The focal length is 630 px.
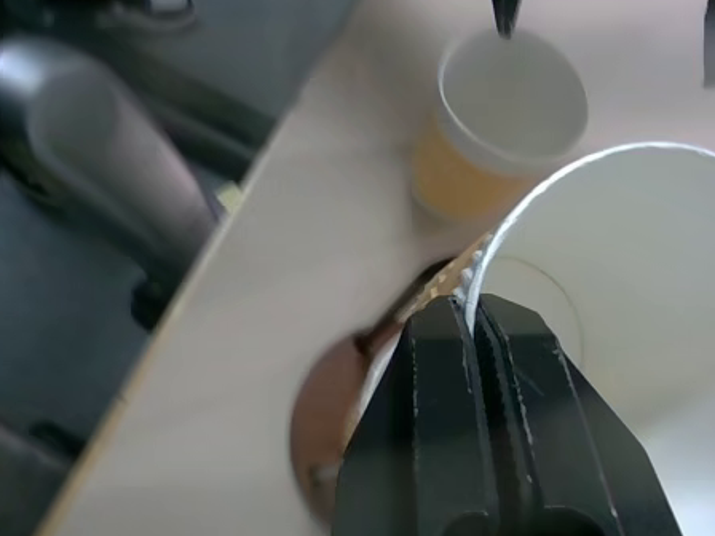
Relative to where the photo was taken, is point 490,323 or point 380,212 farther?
point 380,212

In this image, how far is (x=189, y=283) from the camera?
1.011ft

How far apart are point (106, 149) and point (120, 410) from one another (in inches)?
9.00

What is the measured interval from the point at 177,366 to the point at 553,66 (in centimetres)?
22.3

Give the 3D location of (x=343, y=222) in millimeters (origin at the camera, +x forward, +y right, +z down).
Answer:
(334, -6, -24)

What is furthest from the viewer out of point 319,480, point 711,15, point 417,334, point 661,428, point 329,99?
point 329,99

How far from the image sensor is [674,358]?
0.133m

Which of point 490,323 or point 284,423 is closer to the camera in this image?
point 490,323

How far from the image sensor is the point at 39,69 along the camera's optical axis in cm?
41.4

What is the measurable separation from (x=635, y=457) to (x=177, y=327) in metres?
0.260

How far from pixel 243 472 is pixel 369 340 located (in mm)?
82

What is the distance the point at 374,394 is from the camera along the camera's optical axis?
7.2 centimetres

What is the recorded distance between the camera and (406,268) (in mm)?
333

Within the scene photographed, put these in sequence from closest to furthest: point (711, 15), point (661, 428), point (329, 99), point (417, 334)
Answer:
point (417, 334) < point (661, 428) < point (711, 15) < point (329, 99)

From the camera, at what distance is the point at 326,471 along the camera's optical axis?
282 mm

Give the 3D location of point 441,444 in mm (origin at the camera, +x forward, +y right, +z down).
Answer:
(62, 8, 18)

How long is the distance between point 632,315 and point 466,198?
0.179 metres

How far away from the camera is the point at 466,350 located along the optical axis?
7.5cm

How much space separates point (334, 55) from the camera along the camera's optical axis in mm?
371

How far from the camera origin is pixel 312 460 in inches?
11.14

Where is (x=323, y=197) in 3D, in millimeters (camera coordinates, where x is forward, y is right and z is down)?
(337, -17, -38)

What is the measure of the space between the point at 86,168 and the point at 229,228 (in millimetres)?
174
